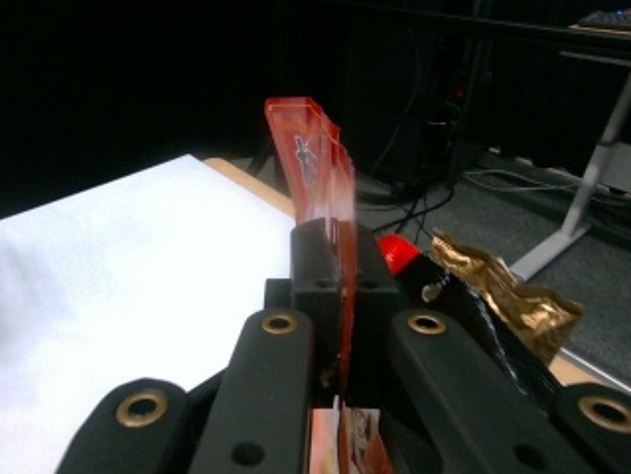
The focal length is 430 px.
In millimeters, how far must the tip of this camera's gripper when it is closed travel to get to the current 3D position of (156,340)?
384

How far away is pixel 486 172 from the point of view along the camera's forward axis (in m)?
2.07

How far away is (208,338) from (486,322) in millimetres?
332

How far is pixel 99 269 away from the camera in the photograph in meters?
0.53

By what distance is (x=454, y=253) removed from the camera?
0.872ft

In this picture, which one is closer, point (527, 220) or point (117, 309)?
point (117, 309)

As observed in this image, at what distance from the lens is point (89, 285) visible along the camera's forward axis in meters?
0.51

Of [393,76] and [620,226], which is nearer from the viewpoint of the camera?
[393,76]

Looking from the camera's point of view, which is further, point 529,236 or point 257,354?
point 529,236

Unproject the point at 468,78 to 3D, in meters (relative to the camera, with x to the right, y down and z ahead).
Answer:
(0.525, -0.549, 1.516)

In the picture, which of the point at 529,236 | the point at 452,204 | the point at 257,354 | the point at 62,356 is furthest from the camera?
the point at 452,204

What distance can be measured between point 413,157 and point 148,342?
148.6 cm

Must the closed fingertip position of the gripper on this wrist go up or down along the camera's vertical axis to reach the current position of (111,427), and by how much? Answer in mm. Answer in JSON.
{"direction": "down", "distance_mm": 17}

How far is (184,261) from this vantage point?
54.9cm

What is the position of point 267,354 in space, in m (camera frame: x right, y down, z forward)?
(-0.007, 0.018, 0.064)

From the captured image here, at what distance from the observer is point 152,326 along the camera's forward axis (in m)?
0.46

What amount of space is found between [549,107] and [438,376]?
224.2 cm

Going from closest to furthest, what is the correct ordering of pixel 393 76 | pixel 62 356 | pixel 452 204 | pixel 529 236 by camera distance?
pixel 62 356
pixel 393 76
pixel 529 236
pixel 452 204

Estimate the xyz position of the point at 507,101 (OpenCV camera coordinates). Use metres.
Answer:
(0.900, -0.636, 2.075)

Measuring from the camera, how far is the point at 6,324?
45.2cm

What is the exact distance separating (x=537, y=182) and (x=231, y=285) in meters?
1.87

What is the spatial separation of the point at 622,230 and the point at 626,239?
0.07 meters

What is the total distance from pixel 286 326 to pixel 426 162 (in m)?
1.86

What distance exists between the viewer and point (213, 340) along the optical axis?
0.45 meters

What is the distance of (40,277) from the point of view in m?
0.52

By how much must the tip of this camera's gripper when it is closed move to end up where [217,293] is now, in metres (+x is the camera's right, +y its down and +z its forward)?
(-0.117, 0.060, 0.391)

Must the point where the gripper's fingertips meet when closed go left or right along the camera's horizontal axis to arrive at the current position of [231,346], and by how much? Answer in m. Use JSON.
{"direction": "left", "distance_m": 0.088}
